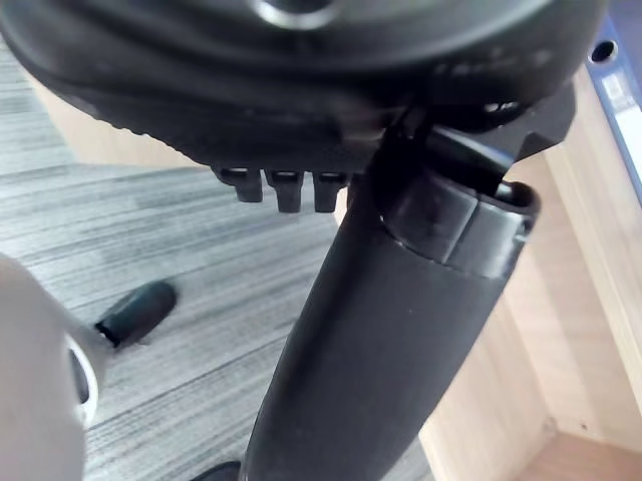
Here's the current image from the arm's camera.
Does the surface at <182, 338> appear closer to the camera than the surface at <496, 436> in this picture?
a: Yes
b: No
a
